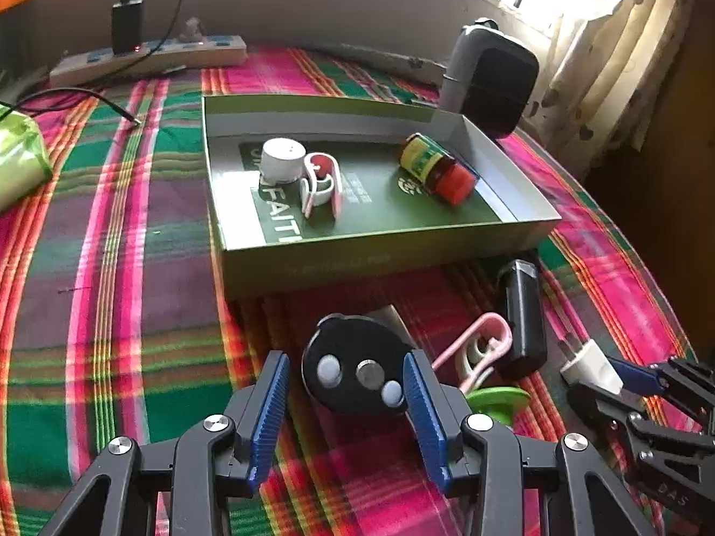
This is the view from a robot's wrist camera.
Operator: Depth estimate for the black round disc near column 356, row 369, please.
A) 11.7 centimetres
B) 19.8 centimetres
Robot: A) 11.7 centimetres
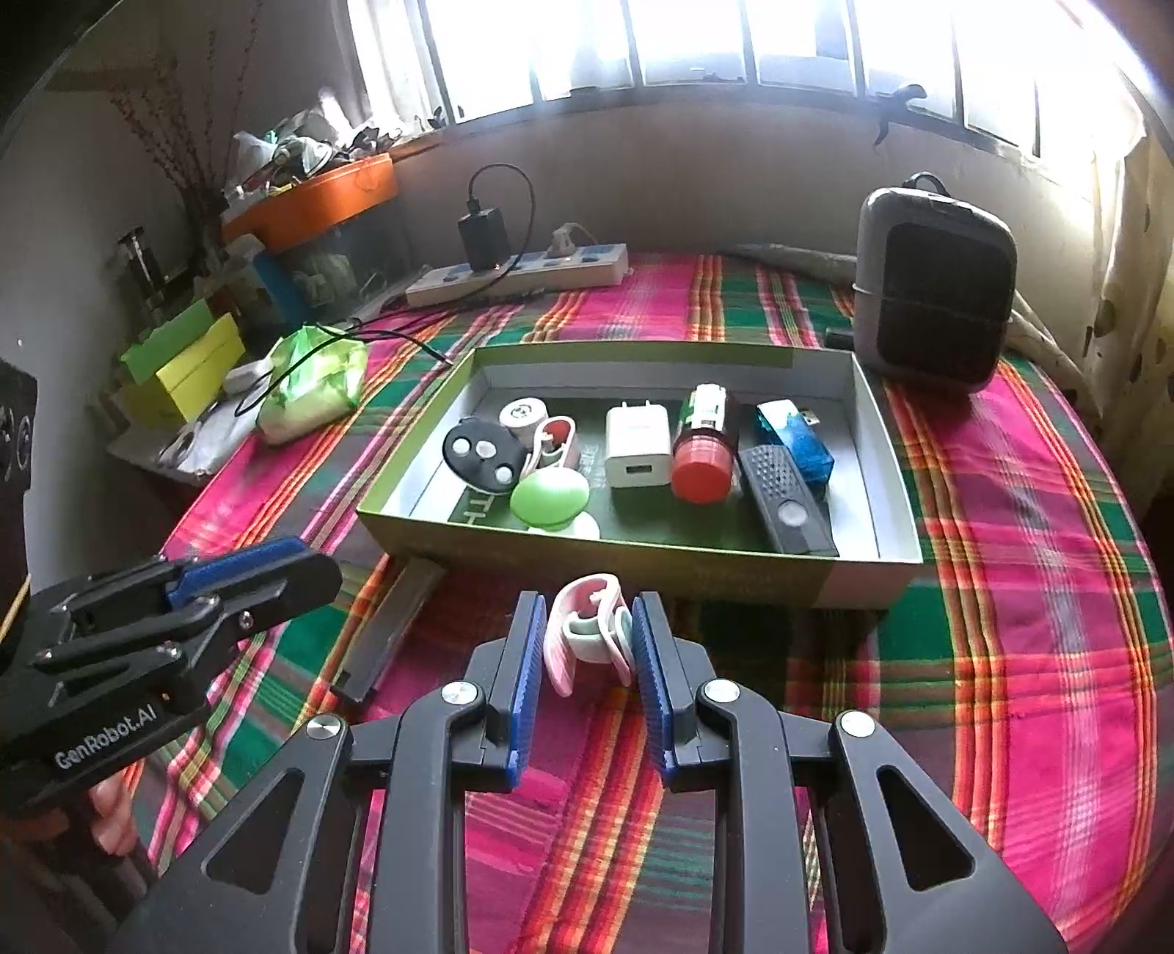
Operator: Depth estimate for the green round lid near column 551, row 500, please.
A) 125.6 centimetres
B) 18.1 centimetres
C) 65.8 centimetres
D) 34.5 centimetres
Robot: B) 18.1 centimetres
